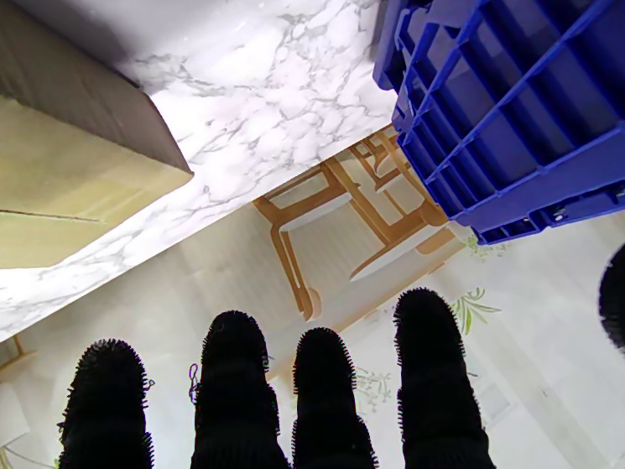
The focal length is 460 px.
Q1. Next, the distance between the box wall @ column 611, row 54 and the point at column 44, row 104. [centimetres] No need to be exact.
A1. 14

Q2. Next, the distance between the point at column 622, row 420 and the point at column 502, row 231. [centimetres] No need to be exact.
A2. 57

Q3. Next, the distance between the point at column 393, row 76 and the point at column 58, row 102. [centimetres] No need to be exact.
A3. 21

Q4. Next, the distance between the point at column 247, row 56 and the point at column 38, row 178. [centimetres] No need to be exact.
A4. 13

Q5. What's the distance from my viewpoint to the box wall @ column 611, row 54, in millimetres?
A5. 109

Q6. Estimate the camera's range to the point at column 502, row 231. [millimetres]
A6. 248

